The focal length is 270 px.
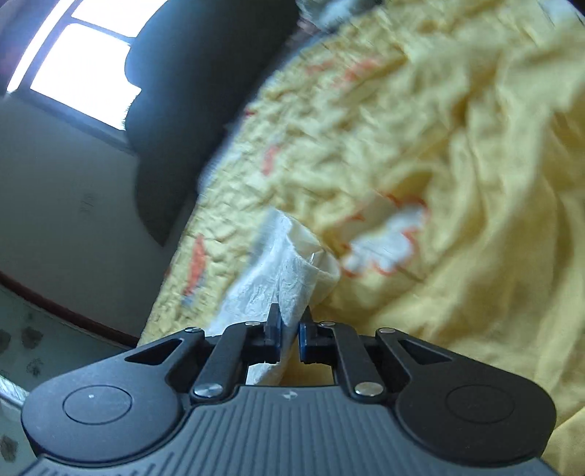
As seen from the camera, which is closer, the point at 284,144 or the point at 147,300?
the point at 284,144

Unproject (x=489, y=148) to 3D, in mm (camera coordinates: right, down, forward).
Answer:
(117, -58, 123)

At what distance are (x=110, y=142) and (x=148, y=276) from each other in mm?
803

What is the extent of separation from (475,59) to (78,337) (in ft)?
6.50

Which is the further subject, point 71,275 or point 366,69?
point 71,275

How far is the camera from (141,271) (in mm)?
1433

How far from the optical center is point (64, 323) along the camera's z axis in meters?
1.26

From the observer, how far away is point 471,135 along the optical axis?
0.14 meters

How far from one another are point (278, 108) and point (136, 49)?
121.6cm

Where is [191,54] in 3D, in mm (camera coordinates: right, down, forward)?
(-523, -1005, 1096)

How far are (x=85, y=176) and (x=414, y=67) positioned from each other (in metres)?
1.58

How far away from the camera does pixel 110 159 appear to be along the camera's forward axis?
1.18 meters

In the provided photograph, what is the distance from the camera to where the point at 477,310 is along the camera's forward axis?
103 mm

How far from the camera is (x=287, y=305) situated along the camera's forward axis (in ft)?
0.41

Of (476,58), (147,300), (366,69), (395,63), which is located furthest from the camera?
(147,300)

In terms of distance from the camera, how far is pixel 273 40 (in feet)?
3.96

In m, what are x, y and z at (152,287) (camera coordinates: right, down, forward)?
(-0.843, 0.243, 1.486)

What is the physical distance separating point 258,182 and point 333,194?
17.1 centimetres

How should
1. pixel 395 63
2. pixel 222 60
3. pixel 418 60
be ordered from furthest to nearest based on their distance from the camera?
pixel 222 60, pixel 395 63, pixel 418 60

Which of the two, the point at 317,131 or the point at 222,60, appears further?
the point at 222,60

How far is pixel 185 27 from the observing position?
102.3 centimetres

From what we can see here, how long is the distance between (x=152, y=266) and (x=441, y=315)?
1.60 meters

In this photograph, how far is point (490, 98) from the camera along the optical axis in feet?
0.41
